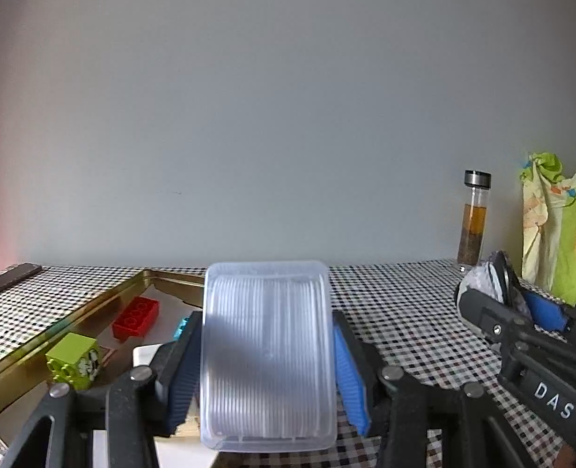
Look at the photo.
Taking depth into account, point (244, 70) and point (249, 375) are 19.6 in apart.
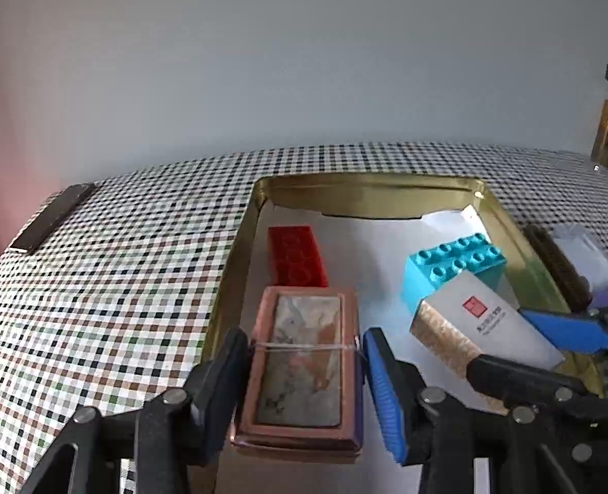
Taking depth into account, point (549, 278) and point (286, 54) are 15.1 in apart.
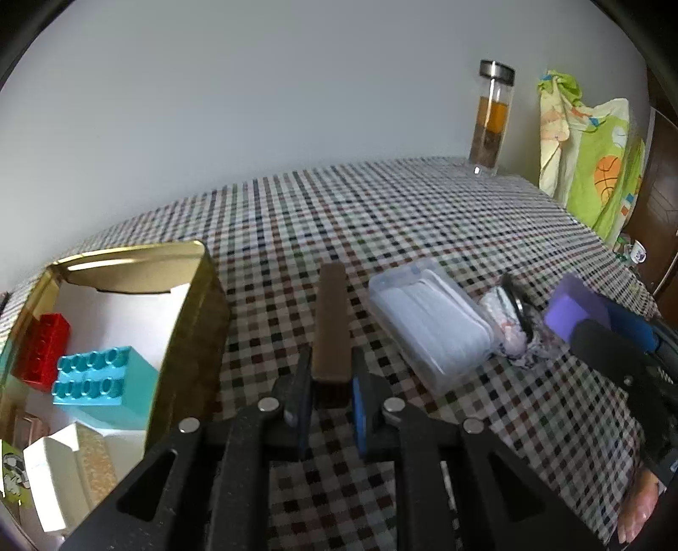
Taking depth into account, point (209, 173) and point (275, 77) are 6.1 in apart.
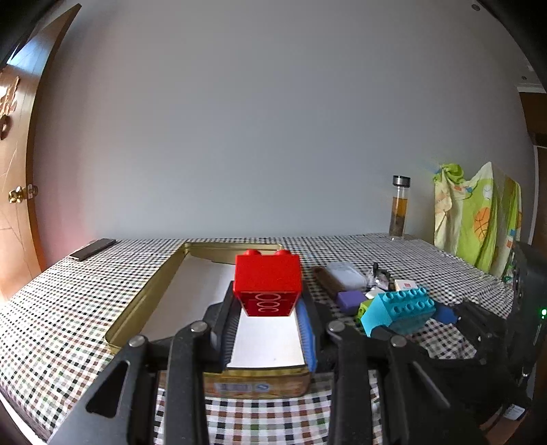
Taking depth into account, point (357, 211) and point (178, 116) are 24.6 in apart.
